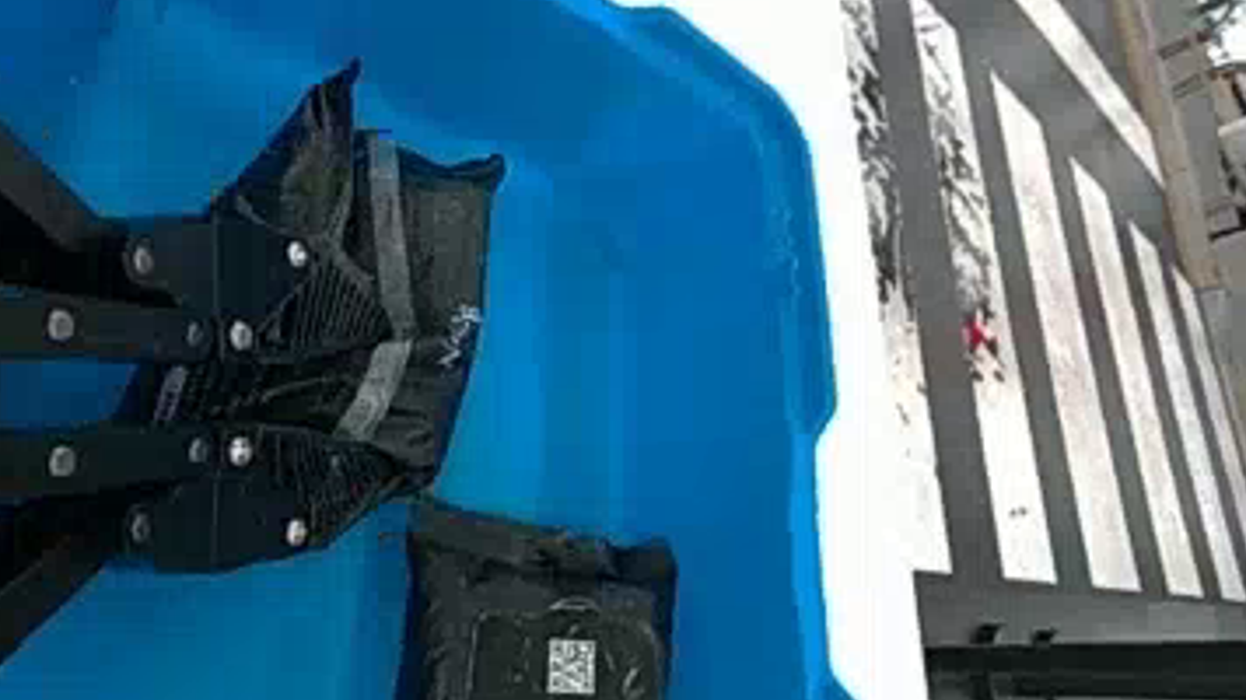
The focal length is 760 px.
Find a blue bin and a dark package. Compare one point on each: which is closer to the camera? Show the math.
Blue bin: at (197, 698), depth ≈ 16.2 cm
Dark package: at (540, 603), depth ≈ 20.0 cm
Compare the depths: 16.2 < 20.0
Closer to the camera: blue bin
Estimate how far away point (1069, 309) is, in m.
2.900
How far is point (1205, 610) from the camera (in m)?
3.066
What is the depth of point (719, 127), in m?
0.263
